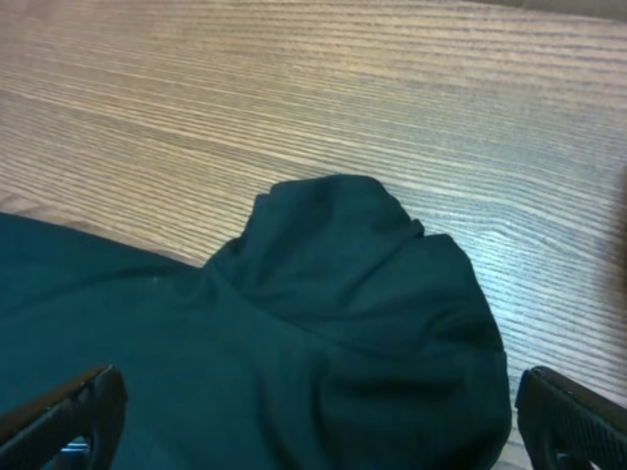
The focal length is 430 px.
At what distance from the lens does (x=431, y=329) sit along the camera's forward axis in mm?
264

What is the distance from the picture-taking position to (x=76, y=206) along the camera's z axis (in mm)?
354

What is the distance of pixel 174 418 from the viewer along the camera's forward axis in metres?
0.29

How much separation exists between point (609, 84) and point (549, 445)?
0.952 ft

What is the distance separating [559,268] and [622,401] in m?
0.08

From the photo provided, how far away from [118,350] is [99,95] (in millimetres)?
226

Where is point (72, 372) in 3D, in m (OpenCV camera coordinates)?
(-0.178, 0.102, 0.314)

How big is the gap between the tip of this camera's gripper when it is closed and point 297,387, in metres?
0.19

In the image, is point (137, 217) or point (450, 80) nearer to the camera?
point (450, 80)

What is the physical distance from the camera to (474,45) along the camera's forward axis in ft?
1.02

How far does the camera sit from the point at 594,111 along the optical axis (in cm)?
27.9

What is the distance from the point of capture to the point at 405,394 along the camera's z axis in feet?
0.85

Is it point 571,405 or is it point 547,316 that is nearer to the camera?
point 571,405

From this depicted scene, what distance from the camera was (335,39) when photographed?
0.34 metres

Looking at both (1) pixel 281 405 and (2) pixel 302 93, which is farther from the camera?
(2) pixel 302 93

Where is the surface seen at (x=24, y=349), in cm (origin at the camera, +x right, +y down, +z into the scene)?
(-22.3, 8.8, 32.8)

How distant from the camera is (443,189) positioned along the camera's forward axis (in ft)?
0.95

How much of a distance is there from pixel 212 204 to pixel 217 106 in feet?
0.28

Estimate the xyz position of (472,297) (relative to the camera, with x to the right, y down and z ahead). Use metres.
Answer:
(0.099, 0.039, 0.262)

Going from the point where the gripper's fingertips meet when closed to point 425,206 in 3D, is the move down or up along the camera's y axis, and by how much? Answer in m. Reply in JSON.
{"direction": "up", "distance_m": 0.054}

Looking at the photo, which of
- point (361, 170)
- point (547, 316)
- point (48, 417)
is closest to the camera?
point (48, 417)

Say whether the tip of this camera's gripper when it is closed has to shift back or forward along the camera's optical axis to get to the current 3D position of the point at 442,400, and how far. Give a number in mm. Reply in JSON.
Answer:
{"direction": "forward", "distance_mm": 158}

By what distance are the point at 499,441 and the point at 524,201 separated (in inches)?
5.83

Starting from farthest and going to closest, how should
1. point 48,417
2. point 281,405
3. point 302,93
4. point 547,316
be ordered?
point 302,93, point 281,405, point 547,316, point 48,417

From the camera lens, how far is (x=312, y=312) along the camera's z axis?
28.6cm

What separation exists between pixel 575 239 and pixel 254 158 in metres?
0.23

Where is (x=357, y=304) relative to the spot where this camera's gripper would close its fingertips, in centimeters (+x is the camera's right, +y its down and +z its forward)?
(2.8, 1.2, 18.5)
